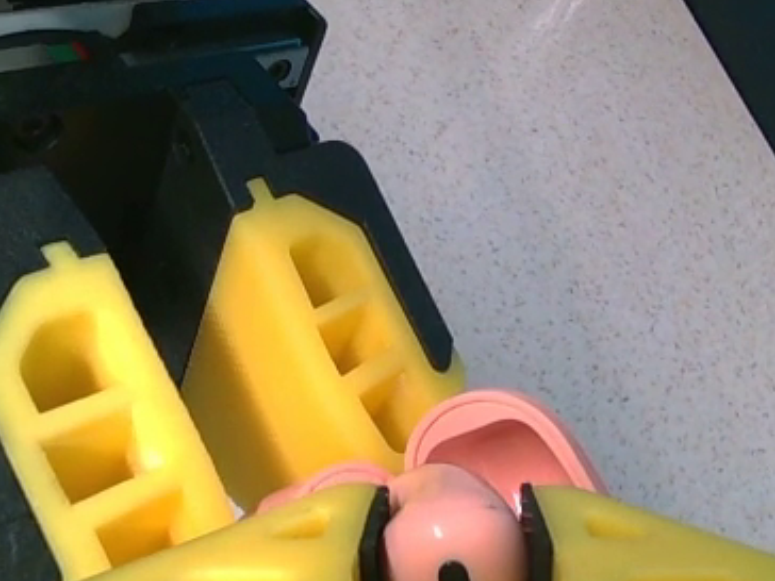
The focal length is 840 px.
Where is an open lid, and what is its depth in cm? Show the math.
Location: (503, 447)
Endpoints: (424, 415), (599, 483)
Apparent size = √((599 - 424)² + (483 - 415)²) = 188 px
Actual size ≈ 2.2 cm
Depth = focal length × actual size / apparent size = 840 × 2.2 / 188 = 9.8 cm
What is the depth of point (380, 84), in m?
0.588
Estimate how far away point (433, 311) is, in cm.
12.9
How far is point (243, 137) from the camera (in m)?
0.121
